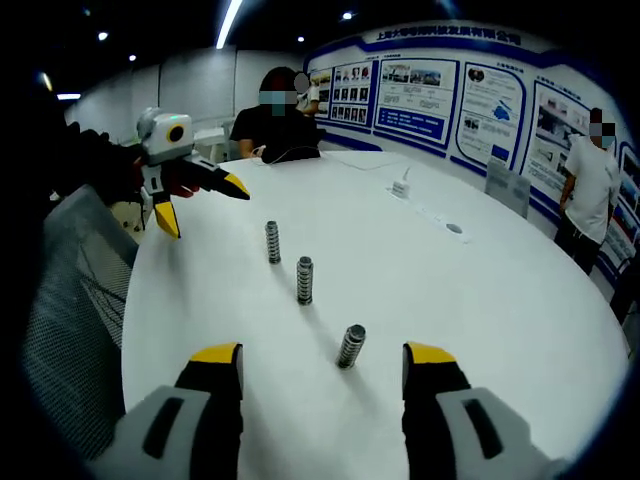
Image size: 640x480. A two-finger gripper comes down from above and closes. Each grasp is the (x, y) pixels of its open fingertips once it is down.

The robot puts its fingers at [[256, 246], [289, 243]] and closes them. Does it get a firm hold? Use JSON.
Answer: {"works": true}

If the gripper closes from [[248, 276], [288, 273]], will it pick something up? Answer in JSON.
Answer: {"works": false, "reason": "misses"}

